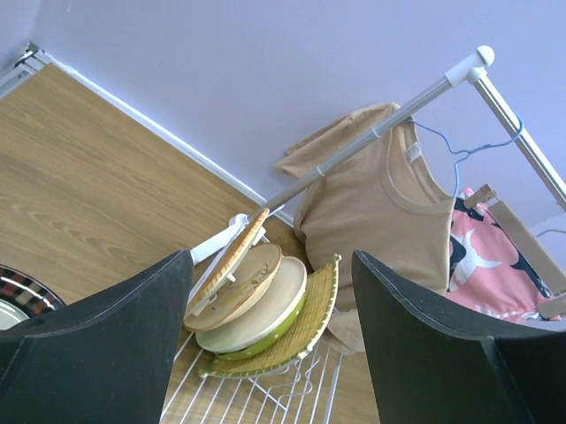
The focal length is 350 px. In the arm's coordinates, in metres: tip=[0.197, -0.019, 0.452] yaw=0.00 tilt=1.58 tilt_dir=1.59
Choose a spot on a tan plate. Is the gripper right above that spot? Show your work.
Tan plate: at (239, 295)
Spot straight below the gripper: (16, 418)
Gap right in the image ≈ 0.193 m
Gap up in the image ≈ 0.173 m
Image right, in the arm's axes = (cos(yaw), sin(yaw)) = (cos(0.00), sin(0.00)) = (1.000, 0.000)
Image up, in the arm's axes = (-sin(yaw), cos(yaw)) = (0.000, 1.000)
Move = gap right * image right + gap up * image up = 0.193 * (1.000, 0.000) + 0.173 * (0.000, 1.000) = (0.193, 0.173) m
Target = tip + move = (0.197, -0.019) + (0.193, 0.173) = (0.390, 0.154) m
Length of the move = sqrt(0.193^2 + 0.173^2) = 0.259 m
Lined up (within 0.02 m)? 0.259 >= 0.02, so no
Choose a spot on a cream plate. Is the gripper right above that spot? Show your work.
Cream plate: at (271, 309)
Spot straight below the gripper: (16, 418)
Gap right in the image ≈ 0.226 m
Gap up in the image ≈ 0.147 m
Image right, in the arm's axes = (cos(yaw), sin(yaw)) = (cos(0.00), sin(0.00)) = (1.000, 0.000)
Image up, in the arm's axes = (-sin(yaw), cos(yaw)) = (0.000, 1.000)
Move = gap right * image right + gap up * image up = 0.226 * (1.000, 0.000) + 0.147 * (0.000, 1.000) = (0.226, 0.147) m
Target = tip + move = (0.197, -0.019) + (0.226, 0.147) = (0.423, 0.128) m
Length of the move = sqrt(0.226^2 + 0.147^2) = 0.270 m
Lined up (within 0.02 m)? 0.270 >= 0.02, so no
